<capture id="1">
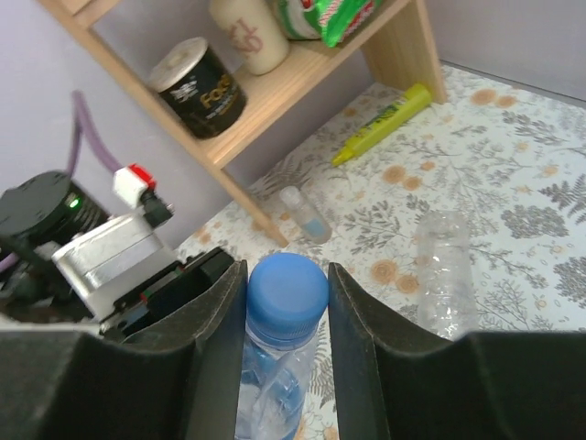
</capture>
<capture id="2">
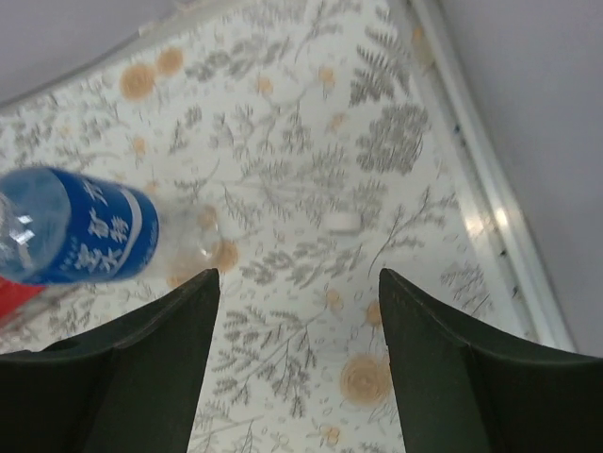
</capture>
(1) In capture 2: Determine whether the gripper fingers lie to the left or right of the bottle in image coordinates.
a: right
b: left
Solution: a: right
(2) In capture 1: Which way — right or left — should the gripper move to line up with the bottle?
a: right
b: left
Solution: a: right
